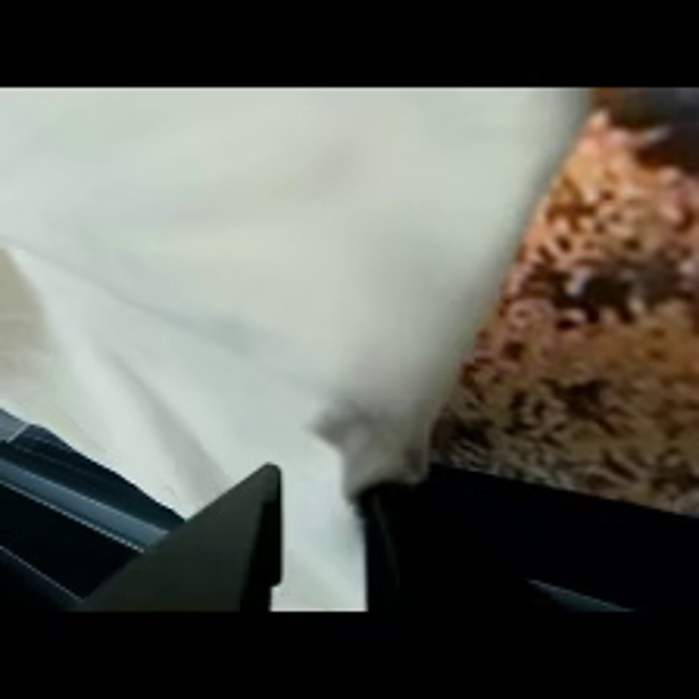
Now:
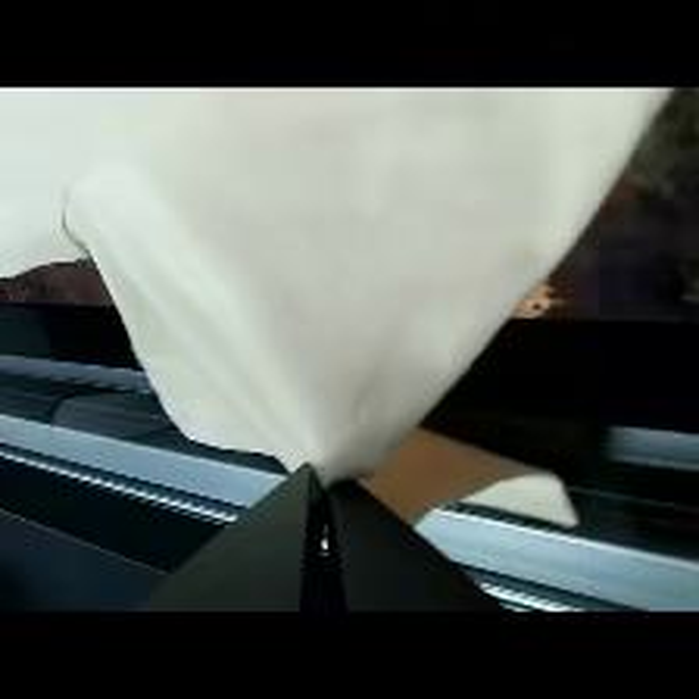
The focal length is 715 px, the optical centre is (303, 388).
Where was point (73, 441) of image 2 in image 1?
[78, 499]
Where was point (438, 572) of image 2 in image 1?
on the gripper
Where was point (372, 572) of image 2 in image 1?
on the gripper
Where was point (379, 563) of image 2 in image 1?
on the gripper
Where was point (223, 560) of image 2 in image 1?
on the gripper
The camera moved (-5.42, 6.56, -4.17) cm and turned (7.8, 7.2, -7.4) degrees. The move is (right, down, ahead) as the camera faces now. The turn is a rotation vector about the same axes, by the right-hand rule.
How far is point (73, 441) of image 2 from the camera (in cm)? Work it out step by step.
In image 1: (78, 499)
Lens distortion: small
With the camera's turn undone = (78, 499) rotated by (-7.8, -7.2, 7.4) degrees = (-54, 571)
Disparity in y = 571 - 441 = 130 px
Pixels from centre = 571 - 388 = 183 px
Depth = (focal length * move down - pixels from centre * move ahead) / disparity = (715 * 6.56 - 183 * (-4.17)) / 130 = (4690.4 - (-763.11)) / 130 = 5453.51 / 130 = 42.0 cm
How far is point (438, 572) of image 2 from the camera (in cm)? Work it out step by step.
In image 1: it moves with the camera, so can't triangulate
Depth ≈ 13.2 cm
